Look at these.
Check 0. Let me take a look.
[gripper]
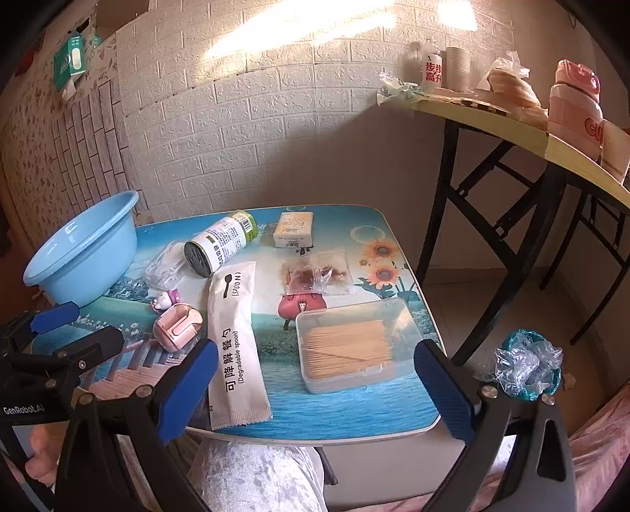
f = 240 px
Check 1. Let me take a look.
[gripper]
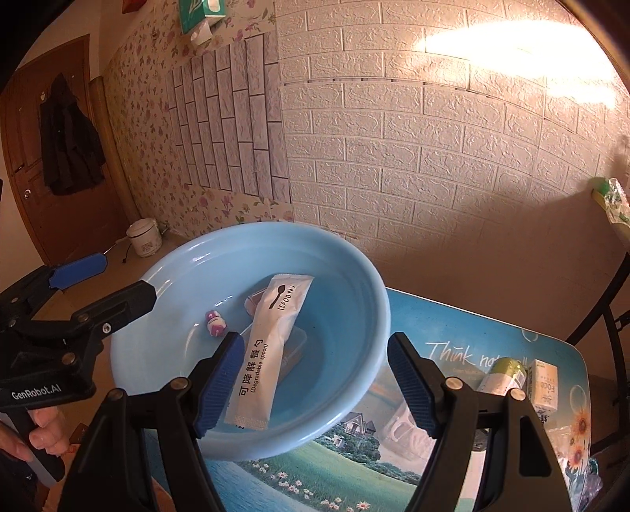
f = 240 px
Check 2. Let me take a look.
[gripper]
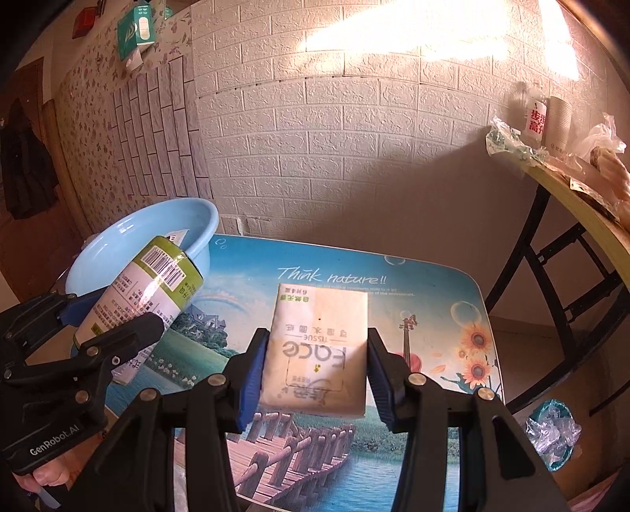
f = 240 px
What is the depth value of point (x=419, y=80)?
16.5 in
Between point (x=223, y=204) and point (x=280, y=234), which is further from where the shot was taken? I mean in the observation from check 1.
point (x=223, y=204)
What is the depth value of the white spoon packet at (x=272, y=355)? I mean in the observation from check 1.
7.7 in
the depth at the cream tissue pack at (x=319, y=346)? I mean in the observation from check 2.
4.1 in
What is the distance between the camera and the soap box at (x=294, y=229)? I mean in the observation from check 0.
12.0 in
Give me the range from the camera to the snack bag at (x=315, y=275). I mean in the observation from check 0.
9.8 in
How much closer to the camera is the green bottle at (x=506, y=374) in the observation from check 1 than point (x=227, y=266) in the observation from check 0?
4.1 in
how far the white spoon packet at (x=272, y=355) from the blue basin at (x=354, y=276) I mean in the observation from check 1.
4.1 in
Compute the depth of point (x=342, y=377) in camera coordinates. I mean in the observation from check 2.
3.8 in
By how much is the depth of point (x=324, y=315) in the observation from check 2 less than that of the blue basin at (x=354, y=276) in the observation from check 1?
4.4 in
